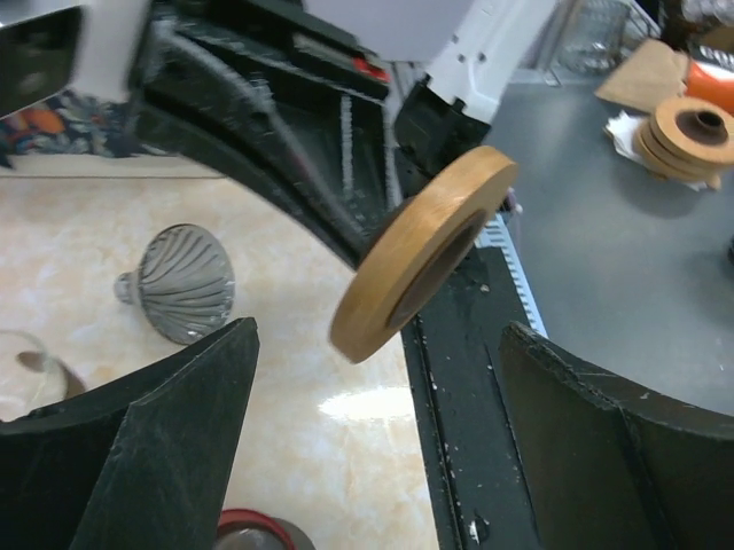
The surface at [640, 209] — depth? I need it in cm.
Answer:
57.4 cm
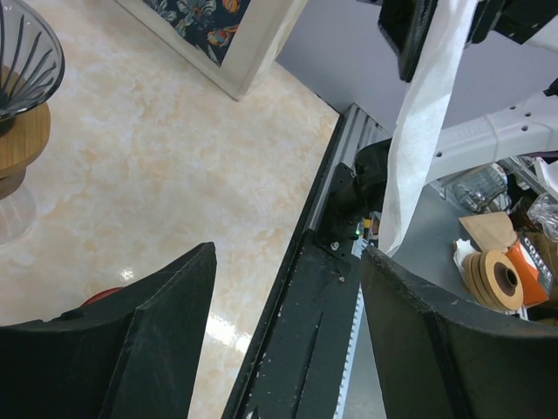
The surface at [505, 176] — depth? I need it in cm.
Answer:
80.4 cm
